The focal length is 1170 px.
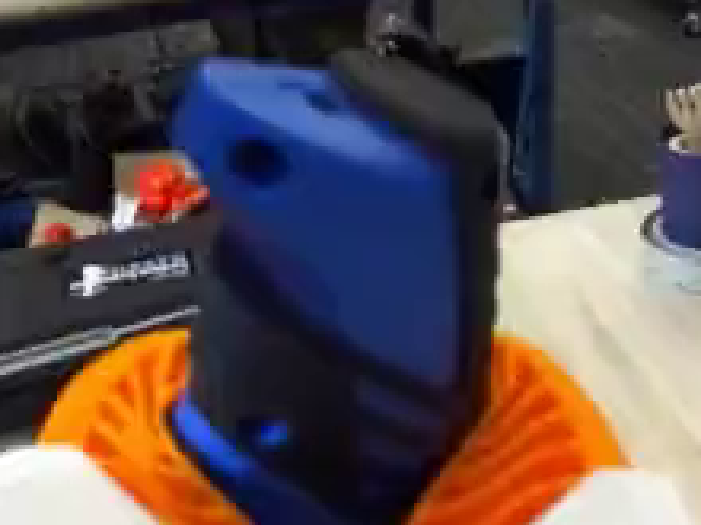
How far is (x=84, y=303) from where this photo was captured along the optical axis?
857 mm

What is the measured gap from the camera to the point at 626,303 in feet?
2.729

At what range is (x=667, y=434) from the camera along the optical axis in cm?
70.7

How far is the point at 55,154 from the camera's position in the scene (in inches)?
110.55

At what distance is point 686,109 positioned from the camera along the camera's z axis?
0.813m

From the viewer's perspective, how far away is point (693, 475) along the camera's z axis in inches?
26.53
